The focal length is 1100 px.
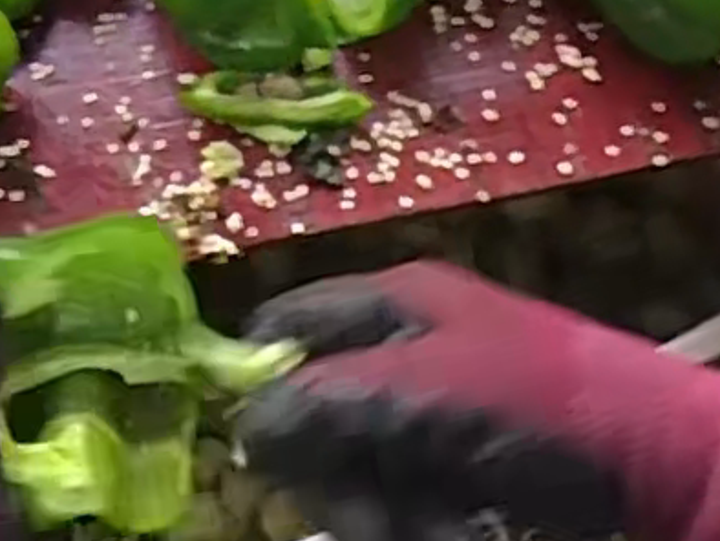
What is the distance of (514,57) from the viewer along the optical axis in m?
0.497

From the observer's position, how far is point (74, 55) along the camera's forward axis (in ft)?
1.630

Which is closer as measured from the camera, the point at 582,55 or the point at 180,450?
the point at 180,450

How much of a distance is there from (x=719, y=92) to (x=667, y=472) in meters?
0.256

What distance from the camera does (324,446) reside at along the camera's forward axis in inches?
11.83

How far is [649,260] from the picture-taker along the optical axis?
74.1 centimetres

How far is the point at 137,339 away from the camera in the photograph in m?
0.355

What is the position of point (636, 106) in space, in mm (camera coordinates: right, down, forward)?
(122, -73, 488)

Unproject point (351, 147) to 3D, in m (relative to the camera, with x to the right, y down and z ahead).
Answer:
(-0.004, -0.054, 0.478)

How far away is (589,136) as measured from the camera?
48.3 centimetres

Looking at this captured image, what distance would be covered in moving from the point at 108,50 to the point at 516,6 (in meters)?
0.190

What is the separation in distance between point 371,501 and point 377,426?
2.5cm

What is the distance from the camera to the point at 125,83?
49.1 cm

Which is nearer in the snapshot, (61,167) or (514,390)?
(514,390)

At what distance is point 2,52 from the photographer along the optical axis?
1.482 ft

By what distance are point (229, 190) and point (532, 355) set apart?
207 millimetres

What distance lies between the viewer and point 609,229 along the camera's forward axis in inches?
29.37

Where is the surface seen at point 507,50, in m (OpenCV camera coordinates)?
(0.067, -0.100, 0.498)

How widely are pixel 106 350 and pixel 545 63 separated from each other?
24.8 centimetres

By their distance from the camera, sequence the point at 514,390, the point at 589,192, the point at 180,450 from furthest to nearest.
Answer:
the point at 589,192, the point at 180,450, the point at 514,390

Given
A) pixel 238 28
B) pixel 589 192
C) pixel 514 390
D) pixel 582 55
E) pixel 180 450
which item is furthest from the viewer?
pixel 589 192

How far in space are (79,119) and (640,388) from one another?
29.3 centimetres
